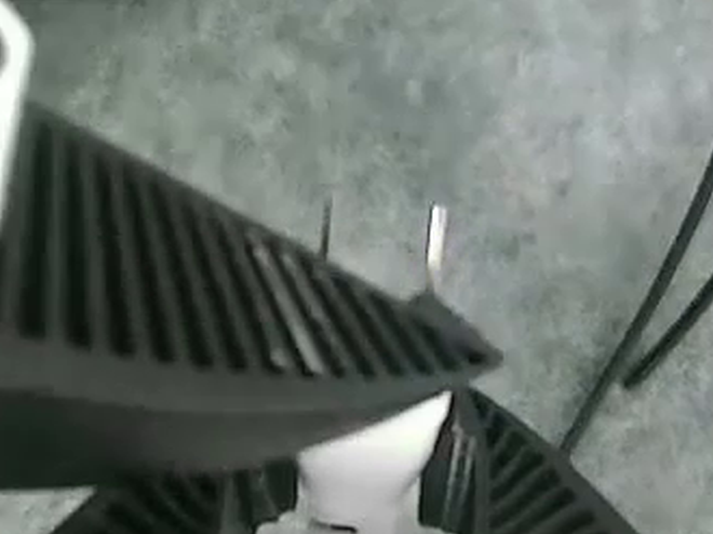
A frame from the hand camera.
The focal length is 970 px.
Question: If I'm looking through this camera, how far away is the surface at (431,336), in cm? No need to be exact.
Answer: 8

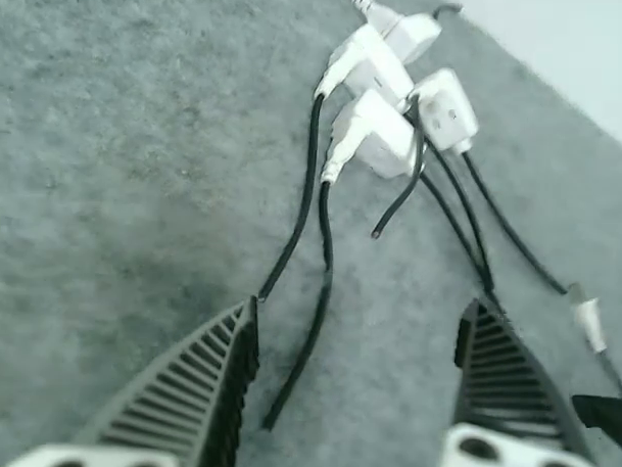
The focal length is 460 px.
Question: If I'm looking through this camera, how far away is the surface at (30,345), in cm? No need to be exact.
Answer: 14

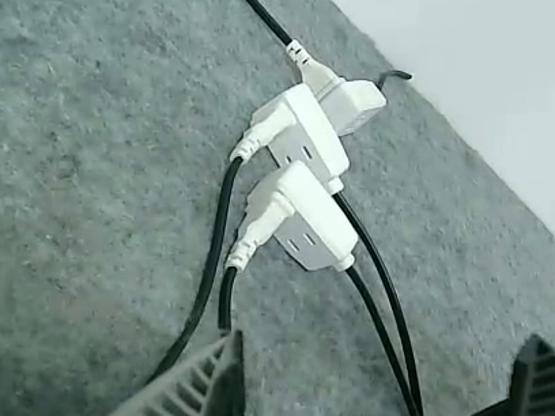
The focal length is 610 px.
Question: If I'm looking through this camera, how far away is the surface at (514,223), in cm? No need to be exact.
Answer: 56

